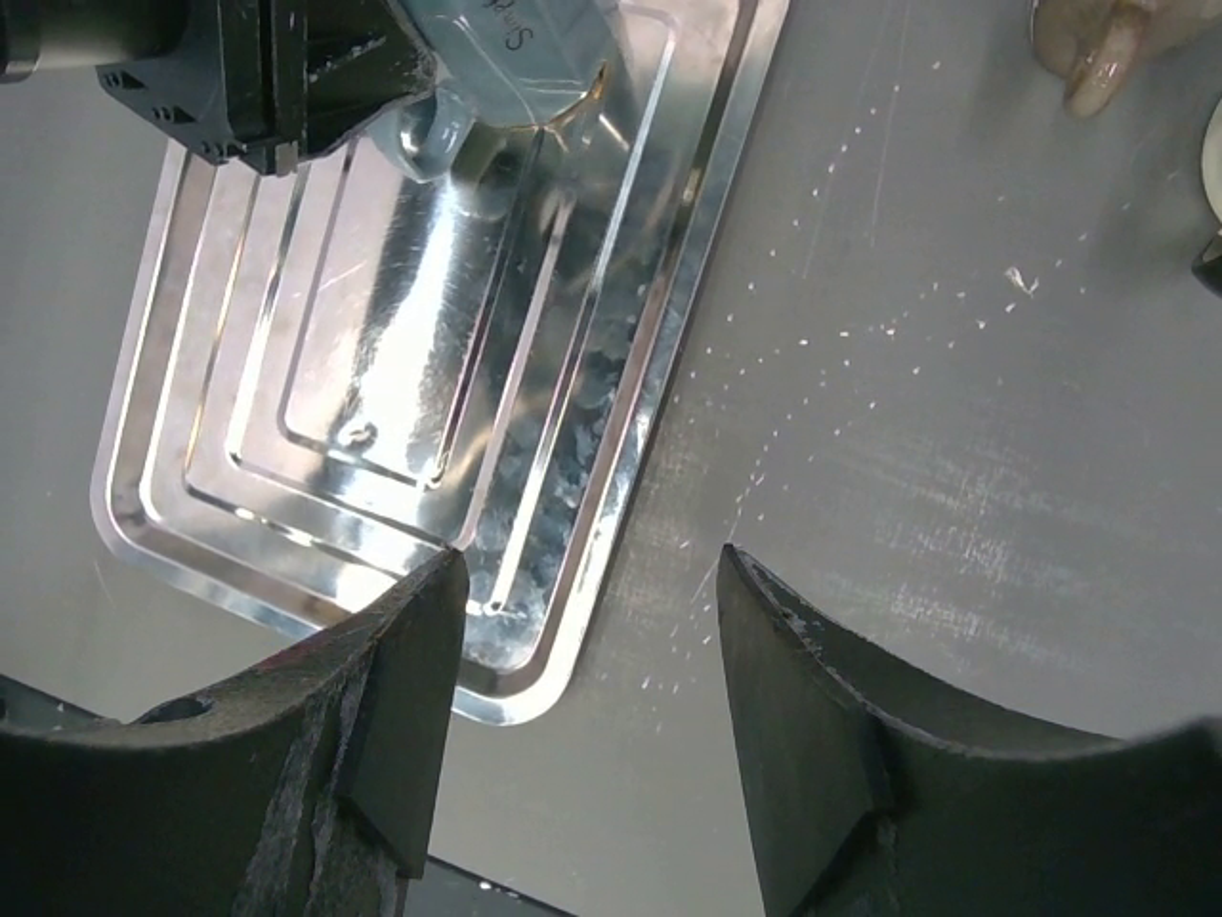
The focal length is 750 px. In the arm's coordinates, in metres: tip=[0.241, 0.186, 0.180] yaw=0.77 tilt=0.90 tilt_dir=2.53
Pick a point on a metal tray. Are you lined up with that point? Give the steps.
Metal tray: at (379, 367)
Where the gripper would land if lowered vertically: (692, 513)
Gap right in the picture ≈ -0.142 m
Gap up in the picture ≈ 0.064 m
Picture right, in the arm's axes = (cos(yaw), sin(yaw)) = (cos(0.77), sin(0.77)) = (0.718, 0.696)
Picture up, in the arm's axes = (-sin(yaw), cos(yaw)) = (-0.696, 0.718)
Move = gap right × picture right + gap up × picture up = -0.142 × (0.718, 0.696) + 0.064 × (-0.696, 0.718) = (-0.146, -0.053) m
Target = tip + move = (0.241, 0.186) + (-0.146, -0.053) = (0.095, 0.133) m
Distance to move = √((-0.146)² + (-0.053)²) = 0.155 m
Lined up (within 0.02 m)? 0.155 ≥ 0.02, so no
